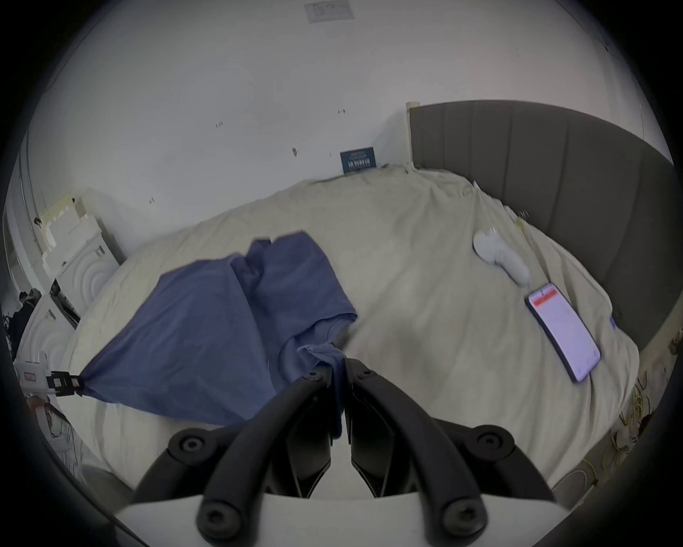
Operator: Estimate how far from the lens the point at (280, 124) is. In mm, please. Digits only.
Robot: 785
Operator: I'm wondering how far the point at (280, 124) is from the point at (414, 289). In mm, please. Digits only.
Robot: 988
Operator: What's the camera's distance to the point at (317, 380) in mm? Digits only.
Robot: 81
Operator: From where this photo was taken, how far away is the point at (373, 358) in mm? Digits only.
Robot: 234
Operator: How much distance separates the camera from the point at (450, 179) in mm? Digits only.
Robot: 537
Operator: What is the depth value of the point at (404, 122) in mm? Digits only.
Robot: 835
